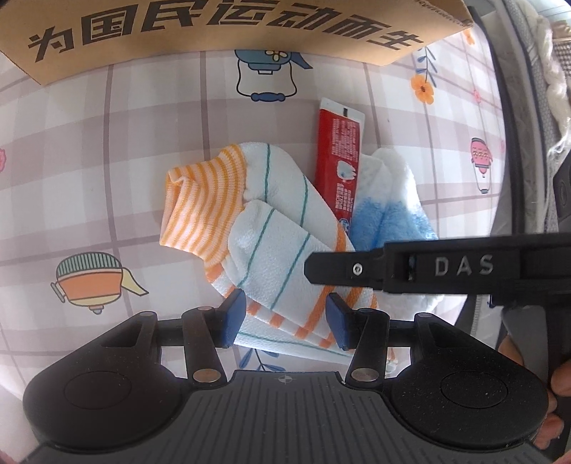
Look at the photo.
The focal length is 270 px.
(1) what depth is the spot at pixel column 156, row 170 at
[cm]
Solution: 16.0
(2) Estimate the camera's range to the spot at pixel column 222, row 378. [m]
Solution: 0.059
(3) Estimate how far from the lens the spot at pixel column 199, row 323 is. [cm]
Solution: 8.7
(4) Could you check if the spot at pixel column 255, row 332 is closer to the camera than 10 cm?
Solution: No
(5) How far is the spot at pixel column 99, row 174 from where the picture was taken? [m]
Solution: 0.146
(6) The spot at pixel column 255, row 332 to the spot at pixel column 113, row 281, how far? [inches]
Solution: 4.1
